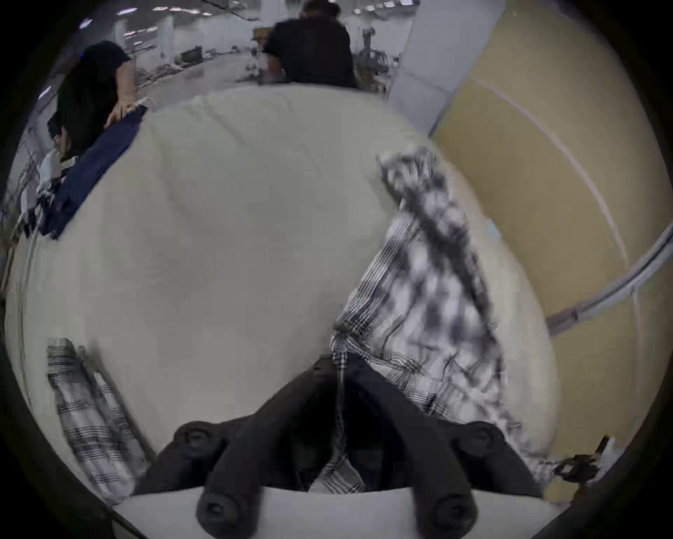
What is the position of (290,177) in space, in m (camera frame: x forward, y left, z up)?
(0.253, 0.065, 0.130)

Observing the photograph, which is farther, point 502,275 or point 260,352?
point 502,275

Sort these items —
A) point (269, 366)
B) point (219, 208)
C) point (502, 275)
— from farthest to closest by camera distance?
1. point (502, 275)
2. point (219, 208)
3. point (269, 366)

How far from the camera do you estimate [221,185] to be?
0.741ft

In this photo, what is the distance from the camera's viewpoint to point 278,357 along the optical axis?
6.17 inches

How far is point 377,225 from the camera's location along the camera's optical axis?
0.797ft

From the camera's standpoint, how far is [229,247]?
191 mm

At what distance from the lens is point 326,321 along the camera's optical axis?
17.9cm

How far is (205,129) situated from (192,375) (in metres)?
0.443

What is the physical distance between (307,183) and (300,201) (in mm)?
38

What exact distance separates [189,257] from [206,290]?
4.8 cm

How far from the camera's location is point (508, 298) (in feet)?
0.804

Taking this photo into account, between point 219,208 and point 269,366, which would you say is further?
point 219,208

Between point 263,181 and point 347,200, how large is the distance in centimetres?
11.8

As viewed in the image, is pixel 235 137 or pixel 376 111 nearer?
pixel 235 137

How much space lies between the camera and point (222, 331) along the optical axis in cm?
15.5

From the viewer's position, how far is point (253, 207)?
0.720ft

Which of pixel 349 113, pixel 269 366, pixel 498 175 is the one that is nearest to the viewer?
pixel 269 366

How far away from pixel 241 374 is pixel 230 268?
103mm

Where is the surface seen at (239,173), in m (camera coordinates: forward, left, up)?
(0.240, 0.138, 0.137)

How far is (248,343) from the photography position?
0.513ft

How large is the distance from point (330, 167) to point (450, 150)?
0.758 m

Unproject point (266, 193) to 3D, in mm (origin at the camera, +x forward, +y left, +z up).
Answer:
(232, 90, 98)
